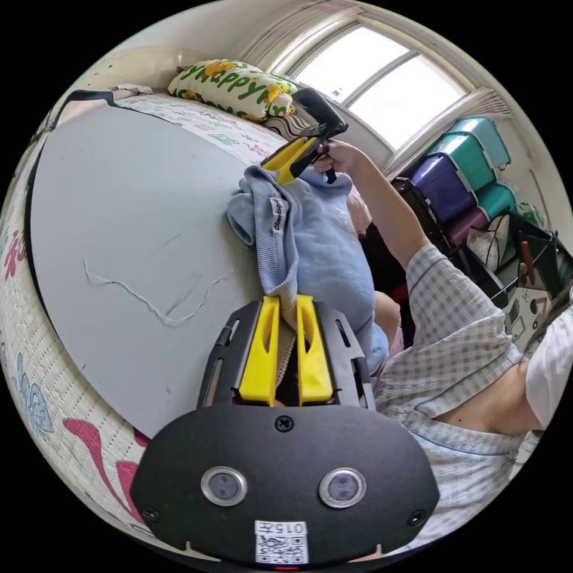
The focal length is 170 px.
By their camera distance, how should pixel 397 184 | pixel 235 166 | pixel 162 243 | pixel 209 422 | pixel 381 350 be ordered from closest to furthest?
pixel 209 422 → pixel 162 243 → pixel 381 350 → pixel 235 166 → pixel 397 184

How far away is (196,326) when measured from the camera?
138 mm

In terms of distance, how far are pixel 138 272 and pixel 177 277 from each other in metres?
0.042

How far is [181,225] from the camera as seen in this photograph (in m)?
0.176

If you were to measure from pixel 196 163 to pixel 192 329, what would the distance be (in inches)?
13.03

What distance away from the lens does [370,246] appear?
42.44 inches

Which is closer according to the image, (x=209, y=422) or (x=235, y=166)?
(x=209, y=422)

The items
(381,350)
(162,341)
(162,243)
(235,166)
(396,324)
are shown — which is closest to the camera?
(162,341)

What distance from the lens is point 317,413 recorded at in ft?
0.160

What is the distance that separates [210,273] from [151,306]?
72 millimetres

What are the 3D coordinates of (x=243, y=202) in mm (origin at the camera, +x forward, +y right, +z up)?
(220, -65, 130)

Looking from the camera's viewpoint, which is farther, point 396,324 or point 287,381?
point 396,324

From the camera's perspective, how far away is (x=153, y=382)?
0.094 metres

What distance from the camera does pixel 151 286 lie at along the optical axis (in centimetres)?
12.8

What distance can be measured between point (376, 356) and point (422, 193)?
4.436ft

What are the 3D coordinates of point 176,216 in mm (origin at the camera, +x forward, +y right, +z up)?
(177, -145, 97)

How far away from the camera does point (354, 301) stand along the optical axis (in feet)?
0.641

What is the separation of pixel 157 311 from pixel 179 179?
22.9 cm

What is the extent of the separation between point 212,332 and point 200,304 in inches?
1.20

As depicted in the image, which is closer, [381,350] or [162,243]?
[162,243]

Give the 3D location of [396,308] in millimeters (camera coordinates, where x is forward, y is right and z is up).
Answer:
(430, 316, -49)

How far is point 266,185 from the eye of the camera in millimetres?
228

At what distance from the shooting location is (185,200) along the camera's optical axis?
19.6cm
